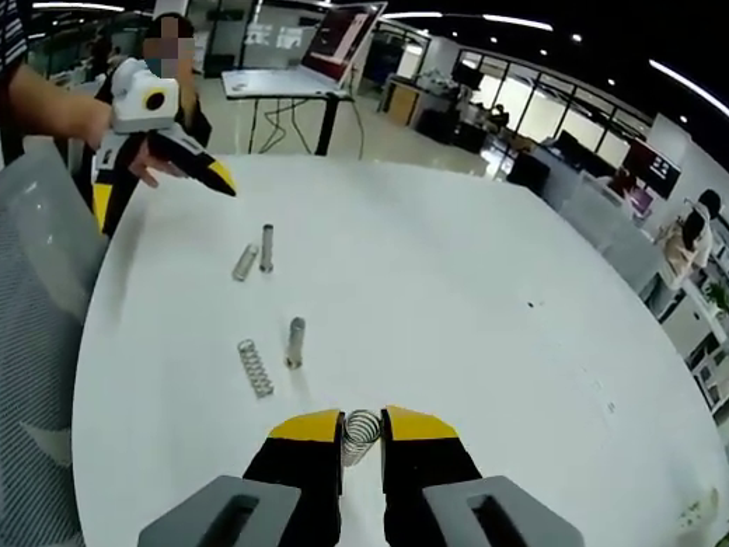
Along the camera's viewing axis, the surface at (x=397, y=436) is 0.3 feet out.
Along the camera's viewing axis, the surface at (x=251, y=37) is 11.8 feet out.
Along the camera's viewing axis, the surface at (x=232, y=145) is 7.5 feet out.
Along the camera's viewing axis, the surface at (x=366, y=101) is 15.5 feet out.
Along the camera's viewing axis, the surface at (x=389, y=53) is 14.9 feet out.
